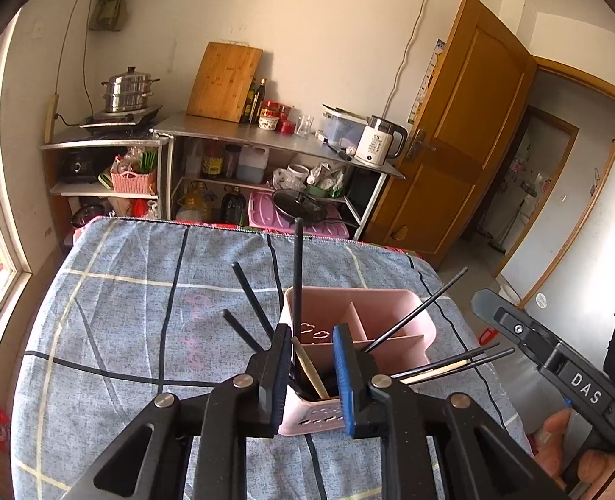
Along the viewing direction, how far away is the blue checked cloth @ [127, 306]? In centimetres, please. A rough figure will do. Return JSON.

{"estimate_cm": 29}

What's the distance between the blue checked cloth @ [127, 306] and the pink utensil holder @ [399, 308]? In centimetres, please. A rough figure will do. Return JSON.

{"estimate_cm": 35}

If you stretched a string from the wooden door @ [458, 137] straight to the point at [128, 141], how long would it be? In centimetres, please. A rough figure will do. Return JSON.

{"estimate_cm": 166}

I'd like the distance from the camera to the point at [265, 381]. In centimetres, please. A rough figure will do. Return JSON.

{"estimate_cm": 8}

What distance is the wooden door @ [458, 137] from the camera at? In centimetres, please. A rough figure will do. Return JSON.

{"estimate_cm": 123}

